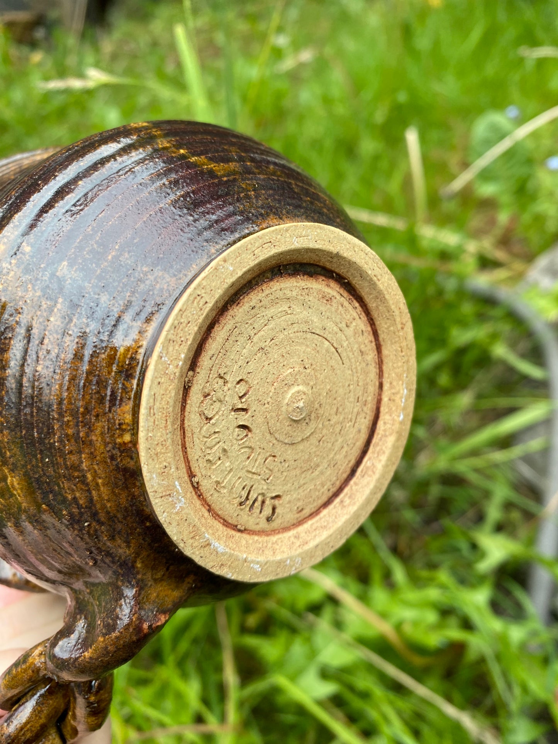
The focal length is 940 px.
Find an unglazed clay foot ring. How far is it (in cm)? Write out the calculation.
Pixel: (276, 402)
Endpoints: (223, 574), (329, 229)
Size in pixels = sqrt((329 - 223)^2 + (574 - 229)^2) = 361 px
Real size ≈ 7.4 cm
Depth = focal length * real size / size in pixels = 940 * 7.4 / 361 = 19.3 cm
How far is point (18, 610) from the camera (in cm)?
24.4
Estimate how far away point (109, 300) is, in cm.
17.4
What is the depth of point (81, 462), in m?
0.175
